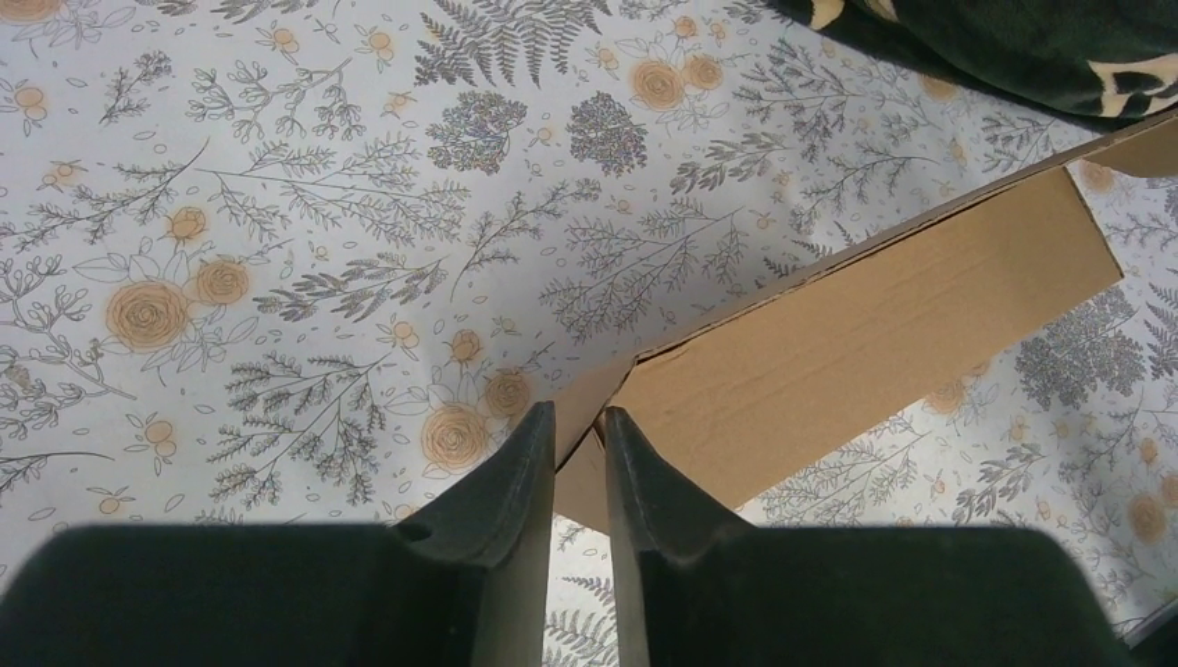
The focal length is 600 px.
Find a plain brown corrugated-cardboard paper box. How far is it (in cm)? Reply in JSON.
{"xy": [746, 396], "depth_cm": 21.0}
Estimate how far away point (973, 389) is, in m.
0.465
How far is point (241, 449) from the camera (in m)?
0.329
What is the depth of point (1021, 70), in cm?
48.6
